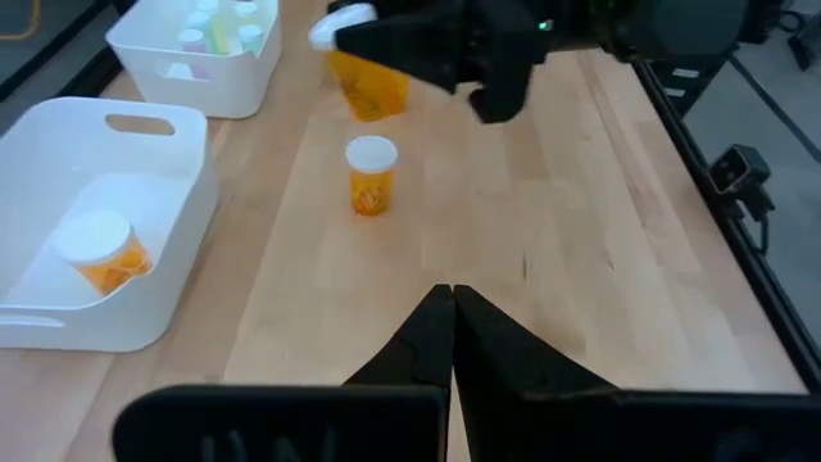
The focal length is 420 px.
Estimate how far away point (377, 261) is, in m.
0.377
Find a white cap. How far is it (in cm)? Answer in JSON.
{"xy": [372, 154], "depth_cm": 36.9}
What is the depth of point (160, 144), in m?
0.378
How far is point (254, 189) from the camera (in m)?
0.413
